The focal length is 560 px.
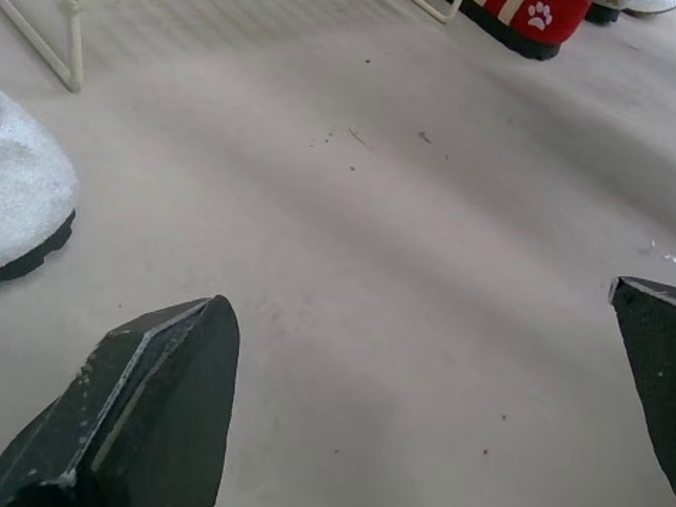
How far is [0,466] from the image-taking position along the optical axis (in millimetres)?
59

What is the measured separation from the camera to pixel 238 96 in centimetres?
24.0

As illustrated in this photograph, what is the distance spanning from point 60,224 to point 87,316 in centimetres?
3.0

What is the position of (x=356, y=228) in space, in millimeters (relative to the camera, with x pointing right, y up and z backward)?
(7, 9, -208)

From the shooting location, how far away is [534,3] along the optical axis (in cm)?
35.3

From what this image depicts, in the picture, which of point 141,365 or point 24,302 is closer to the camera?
point 141,365

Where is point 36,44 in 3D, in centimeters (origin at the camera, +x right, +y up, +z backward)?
(-11.1, 7.7, -21.7)

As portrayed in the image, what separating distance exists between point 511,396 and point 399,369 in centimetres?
3.8

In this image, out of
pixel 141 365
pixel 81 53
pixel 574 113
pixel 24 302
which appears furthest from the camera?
pixel 574 113

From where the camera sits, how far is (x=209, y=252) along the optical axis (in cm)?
17.9

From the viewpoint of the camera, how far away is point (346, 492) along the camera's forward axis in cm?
14.0

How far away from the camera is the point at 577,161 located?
29.4 centimetres

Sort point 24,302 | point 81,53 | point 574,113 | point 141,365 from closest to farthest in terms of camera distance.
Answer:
point 141,365 < point 24,302 < point 81,53 < point 574,113

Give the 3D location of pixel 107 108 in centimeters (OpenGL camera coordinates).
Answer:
(-8.2, 5.1, -20.9)

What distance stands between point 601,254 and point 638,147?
12.1cm

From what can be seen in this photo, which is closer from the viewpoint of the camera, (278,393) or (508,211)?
(278,393)

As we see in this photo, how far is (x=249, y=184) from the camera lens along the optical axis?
0.206m

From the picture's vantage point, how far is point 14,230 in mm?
151

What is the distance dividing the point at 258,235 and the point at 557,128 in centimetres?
20.2

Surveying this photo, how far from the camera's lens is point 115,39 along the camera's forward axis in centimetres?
23.7

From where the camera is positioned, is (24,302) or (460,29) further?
(460,29)

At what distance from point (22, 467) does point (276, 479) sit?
8.8cm

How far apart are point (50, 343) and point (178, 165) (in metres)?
0.080
